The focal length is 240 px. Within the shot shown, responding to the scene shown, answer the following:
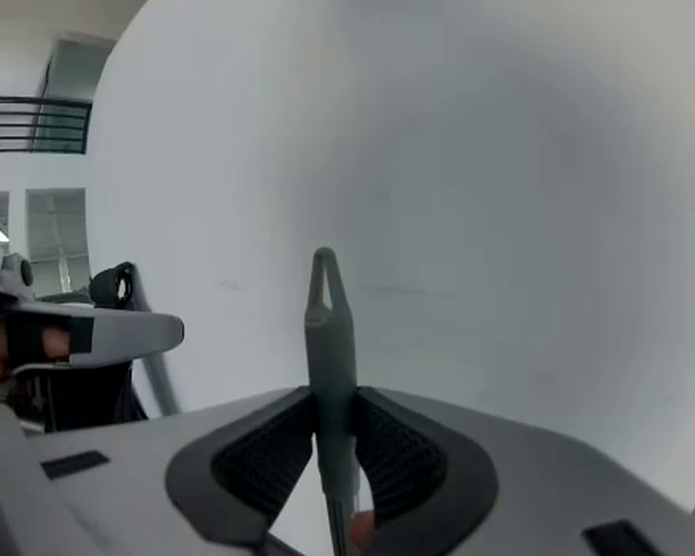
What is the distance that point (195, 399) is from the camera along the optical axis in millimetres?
597

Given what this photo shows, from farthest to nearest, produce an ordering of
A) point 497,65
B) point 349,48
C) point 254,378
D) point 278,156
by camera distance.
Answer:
point 254,378
point 278,156
point 349,48
point 497,65

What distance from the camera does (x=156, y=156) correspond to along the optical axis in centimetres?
50.7

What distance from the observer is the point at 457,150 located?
0.195 m

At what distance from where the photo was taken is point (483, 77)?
0.166 meters

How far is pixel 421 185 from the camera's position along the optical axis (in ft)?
0.717

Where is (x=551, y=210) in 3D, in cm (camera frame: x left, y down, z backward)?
(-17.5, -5.5, -16.6)

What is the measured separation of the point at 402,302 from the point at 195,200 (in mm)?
442

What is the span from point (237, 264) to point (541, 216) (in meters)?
0.409

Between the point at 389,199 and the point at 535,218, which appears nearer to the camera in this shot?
the point at 535,218

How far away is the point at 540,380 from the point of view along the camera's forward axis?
0.190 m

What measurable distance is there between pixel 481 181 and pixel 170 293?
2.295ft

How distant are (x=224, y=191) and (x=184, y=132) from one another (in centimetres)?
24.1

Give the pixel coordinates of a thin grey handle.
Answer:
(326, 320)

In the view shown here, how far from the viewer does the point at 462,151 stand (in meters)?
0.194

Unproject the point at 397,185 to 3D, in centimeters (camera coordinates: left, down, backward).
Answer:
(-5.1, -9.4, -23.0)

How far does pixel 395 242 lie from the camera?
0.242 meters

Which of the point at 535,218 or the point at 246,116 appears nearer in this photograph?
the point at 535,218
